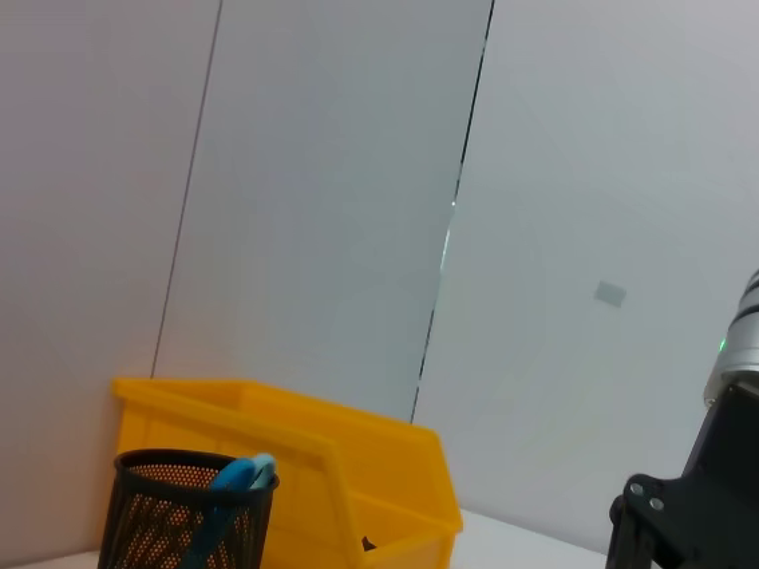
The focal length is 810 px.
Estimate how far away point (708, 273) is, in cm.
82.8
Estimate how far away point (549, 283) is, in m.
0.896
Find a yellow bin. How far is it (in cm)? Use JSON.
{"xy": [348, 517], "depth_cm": 47.2}
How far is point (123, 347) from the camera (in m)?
0.566
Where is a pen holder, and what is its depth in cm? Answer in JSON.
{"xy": [174, 556], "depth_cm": 38.8}
